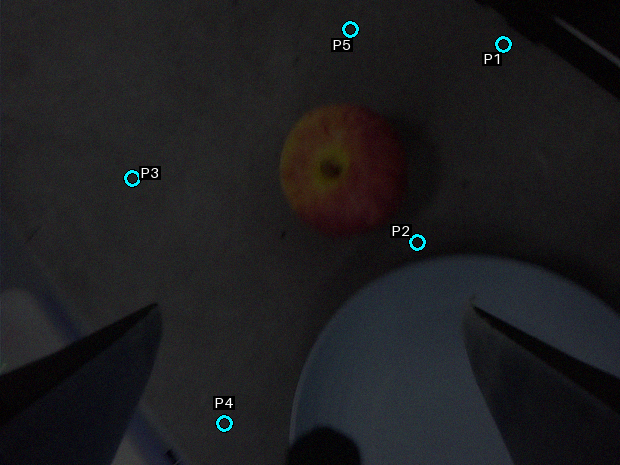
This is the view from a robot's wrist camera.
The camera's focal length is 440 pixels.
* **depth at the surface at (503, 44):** 10.4 inches
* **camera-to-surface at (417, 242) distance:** 10.4 inches
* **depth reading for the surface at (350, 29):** 11.5 inches
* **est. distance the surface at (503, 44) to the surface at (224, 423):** 11.5 inches
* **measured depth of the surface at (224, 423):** 11.1 inches
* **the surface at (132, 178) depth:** 12.7 inches
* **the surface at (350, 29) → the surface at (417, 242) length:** 5.9 inches
